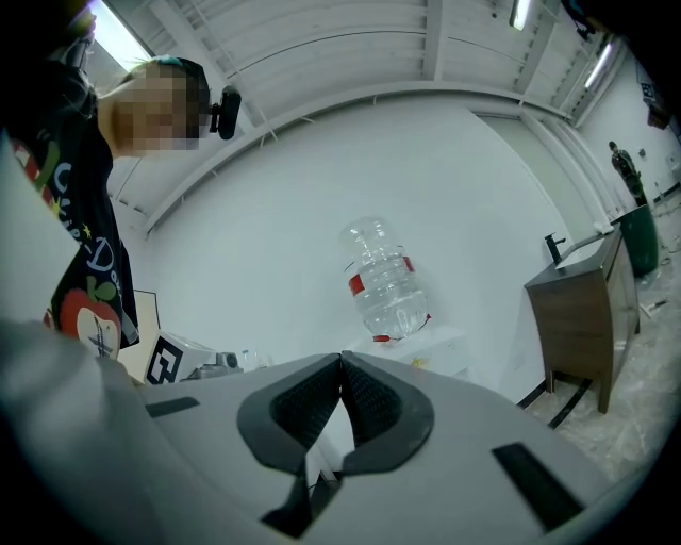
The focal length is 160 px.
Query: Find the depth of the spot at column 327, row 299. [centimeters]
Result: 81.2 centimeters.
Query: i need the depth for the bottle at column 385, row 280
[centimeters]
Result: 50.0 centimeters.
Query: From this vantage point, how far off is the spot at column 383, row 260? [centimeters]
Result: 51.7 centimeters.
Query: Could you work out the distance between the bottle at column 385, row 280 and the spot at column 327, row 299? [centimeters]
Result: 39.5 centimeters.
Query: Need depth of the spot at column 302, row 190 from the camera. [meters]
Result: 0.997 meters.
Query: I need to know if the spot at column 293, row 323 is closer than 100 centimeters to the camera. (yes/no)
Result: Yes.
